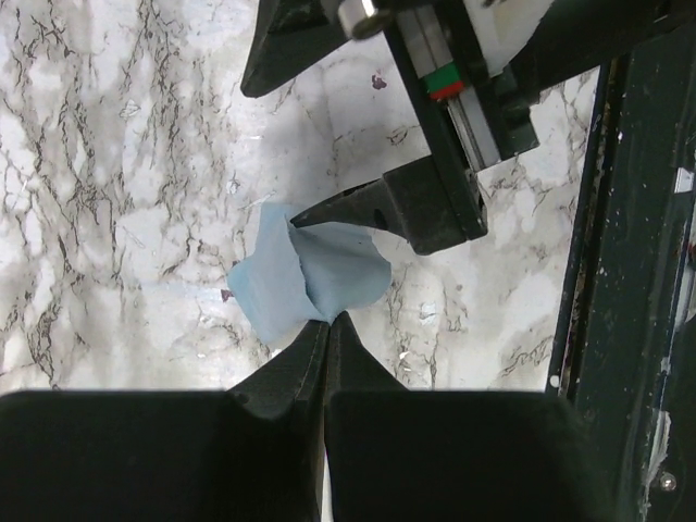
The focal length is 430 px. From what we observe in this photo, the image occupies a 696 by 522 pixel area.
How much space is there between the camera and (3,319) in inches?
9.17

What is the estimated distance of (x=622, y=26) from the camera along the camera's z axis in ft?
0.35

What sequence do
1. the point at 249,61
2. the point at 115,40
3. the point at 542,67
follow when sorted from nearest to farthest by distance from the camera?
the point at 542,67, the point at 249,61, the point at 115,40

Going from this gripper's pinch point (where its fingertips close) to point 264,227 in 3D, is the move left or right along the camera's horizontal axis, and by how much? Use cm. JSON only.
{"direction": "left", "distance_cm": 4.3}

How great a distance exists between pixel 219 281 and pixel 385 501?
232 millimetres

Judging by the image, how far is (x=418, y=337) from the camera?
26.5cm

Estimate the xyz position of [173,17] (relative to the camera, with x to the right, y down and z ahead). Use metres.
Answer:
(-0.099, -0.138, 0.234)

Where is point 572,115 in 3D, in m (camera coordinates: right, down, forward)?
(0.140, -0.096, 0.269)

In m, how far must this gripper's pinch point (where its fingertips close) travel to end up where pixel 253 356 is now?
0.12

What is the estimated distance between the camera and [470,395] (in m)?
0.03

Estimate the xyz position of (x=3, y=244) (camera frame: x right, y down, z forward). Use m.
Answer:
(-0.190, -0.012, 0.231)

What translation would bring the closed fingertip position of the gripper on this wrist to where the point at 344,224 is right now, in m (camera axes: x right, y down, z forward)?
(0.004, -0.036, 0.025)

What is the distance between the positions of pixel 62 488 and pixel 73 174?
0.25 m

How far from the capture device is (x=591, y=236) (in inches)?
10.91

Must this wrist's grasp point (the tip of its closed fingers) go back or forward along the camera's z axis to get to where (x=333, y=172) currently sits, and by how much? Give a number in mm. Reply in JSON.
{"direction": "forward", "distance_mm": 102}

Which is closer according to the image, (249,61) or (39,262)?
(249,61)

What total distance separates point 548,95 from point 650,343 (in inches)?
7.08

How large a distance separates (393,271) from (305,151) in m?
0.09

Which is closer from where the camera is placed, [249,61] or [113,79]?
[249,61]

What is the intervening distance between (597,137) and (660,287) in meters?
0.11

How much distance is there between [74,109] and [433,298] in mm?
231

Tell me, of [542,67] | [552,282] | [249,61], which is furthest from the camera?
[552,282]

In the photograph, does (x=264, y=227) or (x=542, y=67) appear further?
(x=264, y=227)

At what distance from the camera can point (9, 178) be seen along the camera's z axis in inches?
9.01

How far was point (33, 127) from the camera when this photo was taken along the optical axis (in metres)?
0.23

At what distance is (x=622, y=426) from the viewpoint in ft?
0.95

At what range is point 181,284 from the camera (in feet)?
0.80
